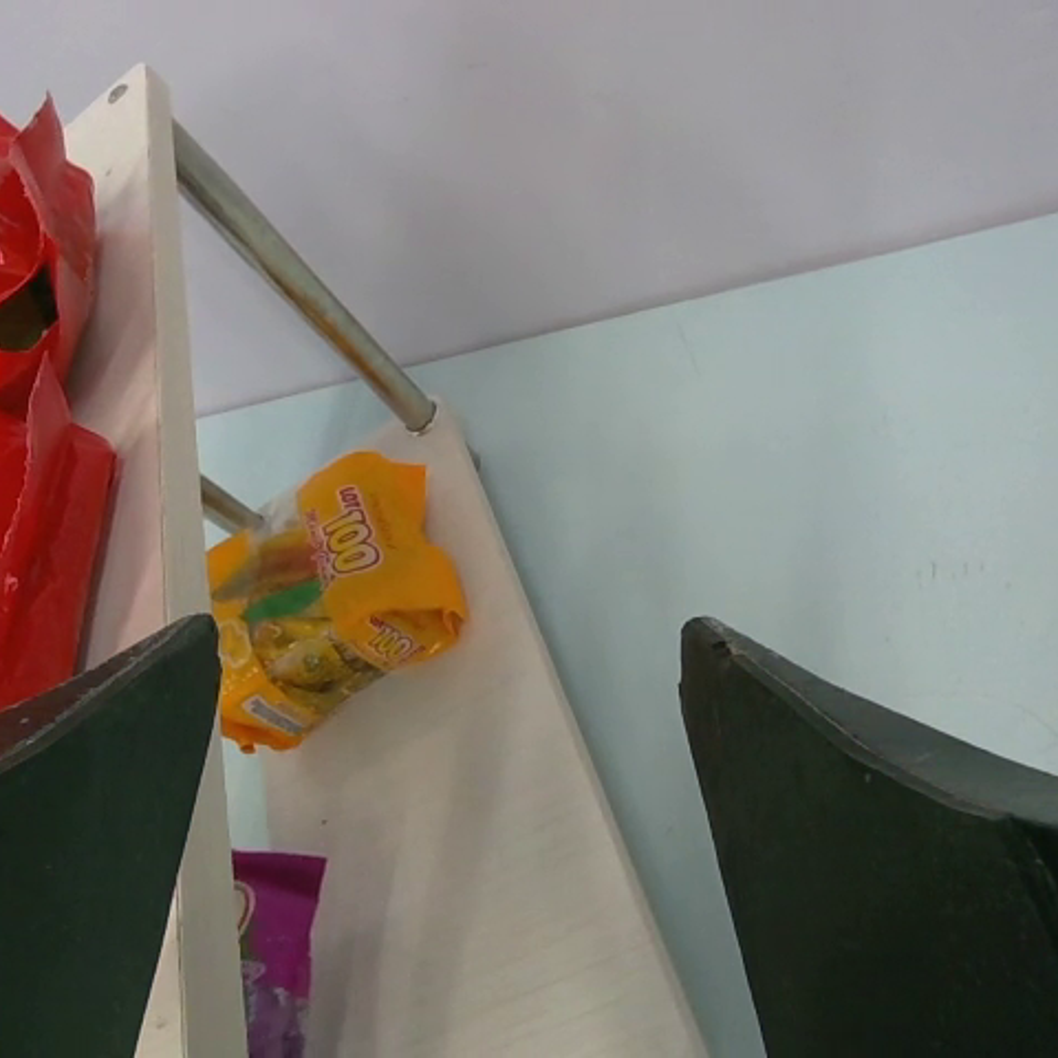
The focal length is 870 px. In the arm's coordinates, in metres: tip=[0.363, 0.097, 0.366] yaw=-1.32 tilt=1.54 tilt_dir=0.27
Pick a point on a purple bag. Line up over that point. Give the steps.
Purple bag: pixel (278, 882)
Spot straight below the gripper: (848, 966)
Error right in the picture: about -0.235 m
Error up in the picture: about 0.042 m
Picture right, in the arm's axes = (cos(yaw), sin(yaw)) = (cos(-1.32), sin(-1.32)) = (0.248, -0.969)
Picture up, in the arm's axes = (-sin(yaw), cos(yaw)) = (0.969, 0.248)
Move = error right * picture right + error up * picture up = -0.235 * (0.248, -0.969) + 0.042 * (0.969, 0.248) = (-0.018, 0.238) m
New position = tip + move = (0.363, 0.097) + (-0.018, 0.238) = (0.345, 0.335) m
Length of the move = sqrt((-0.018)^2 + 0.238^2) = 0.239 m
Lined up before the move (within 0.02 m)? 0.239 >= 0.02, so no
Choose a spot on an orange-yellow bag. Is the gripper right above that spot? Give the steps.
Orange-yellow bag: pixel (333, 596)
Spot straight below the gripper: (848, 966)
Error right in the picture: about -0.201 m
Error up in the picture: about 0.189 m
Picture right, in the arm's axes = (cos(yaw), sin(yaw)) = (cos(-1.32), sin(-1.32)) = (0.248, -0.969)
Picture up, in the arm's axes = (-sin(yaw), cos(yaw)) = (0.969, 0.248)
Move = error right * picture right + error up * picture up = -0.201 * (0.248, -0.969) + 0.189 * (0.969, 0.248) = (0.133, 0.242) m
New position = tip + move = (0.363, 0.097) + (0.133, 0.242) = (0.496, 0.339) m
Length of the move = sqrt(0.133^2 + 0.242^2) = 0.276 m
Lined up (within 0.02 m)? 0.276 >= 0.02, so no
